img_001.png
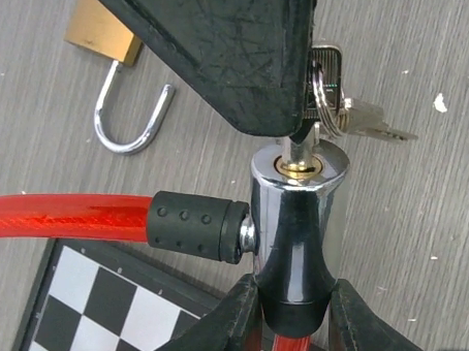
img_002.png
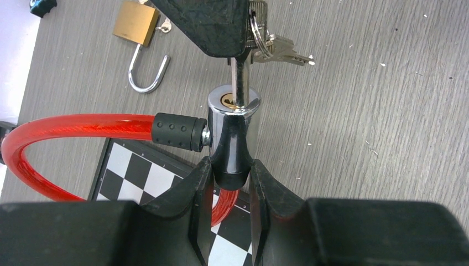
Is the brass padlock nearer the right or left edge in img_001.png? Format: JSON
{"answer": "left"}
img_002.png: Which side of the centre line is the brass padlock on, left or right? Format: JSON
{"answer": "left"}
